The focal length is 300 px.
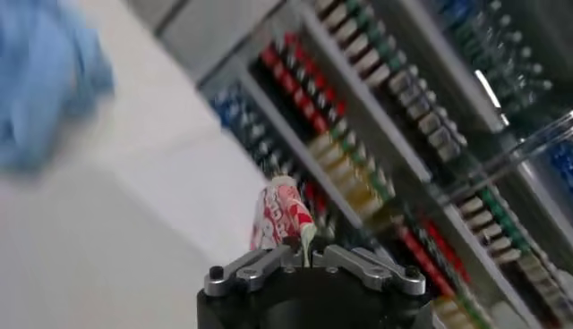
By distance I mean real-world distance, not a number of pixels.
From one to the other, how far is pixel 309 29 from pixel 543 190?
4.187ft

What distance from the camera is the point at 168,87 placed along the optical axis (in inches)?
20.16

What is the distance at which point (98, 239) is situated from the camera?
267mm

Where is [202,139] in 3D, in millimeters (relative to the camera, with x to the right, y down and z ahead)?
(-143, -50, 503)

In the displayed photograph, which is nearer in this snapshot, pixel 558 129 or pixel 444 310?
pixel 558 129

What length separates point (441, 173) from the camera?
4.067 feet

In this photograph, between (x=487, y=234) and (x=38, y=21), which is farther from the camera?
(x=487, y=234)

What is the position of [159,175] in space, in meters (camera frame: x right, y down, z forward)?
(-0.161, 0.008, 0.374)

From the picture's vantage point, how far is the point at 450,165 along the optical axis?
1241 mm

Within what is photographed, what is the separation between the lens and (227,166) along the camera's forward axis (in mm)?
518

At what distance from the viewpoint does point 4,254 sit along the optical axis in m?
0.21

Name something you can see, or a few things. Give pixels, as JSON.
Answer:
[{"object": "red-and-white graphic", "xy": [280, 214]}]

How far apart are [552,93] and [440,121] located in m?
0.43

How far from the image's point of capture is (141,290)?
27.3cm

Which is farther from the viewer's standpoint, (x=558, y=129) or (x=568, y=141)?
(x=568, y=141)

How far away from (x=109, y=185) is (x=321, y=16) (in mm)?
1149

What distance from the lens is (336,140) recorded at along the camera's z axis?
129.0 centimetres

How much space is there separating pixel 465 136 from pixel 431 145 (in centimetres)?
23.1
